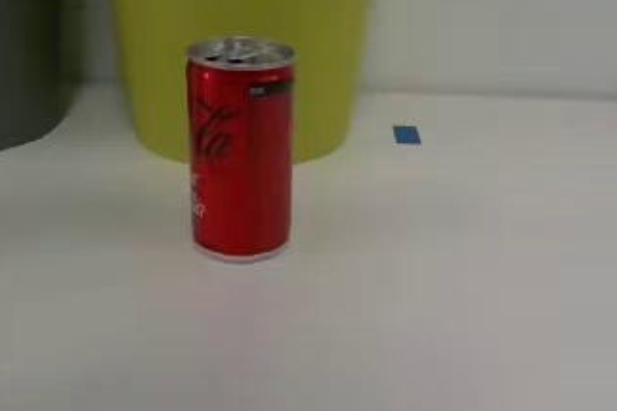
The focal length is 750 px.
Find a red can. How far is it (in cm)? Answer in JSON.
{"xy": [239, 108], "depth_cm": 34.5}
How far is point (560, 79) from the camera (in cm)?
67.7
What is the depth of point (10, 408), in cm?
28.8
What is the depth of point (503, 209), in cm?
47.2
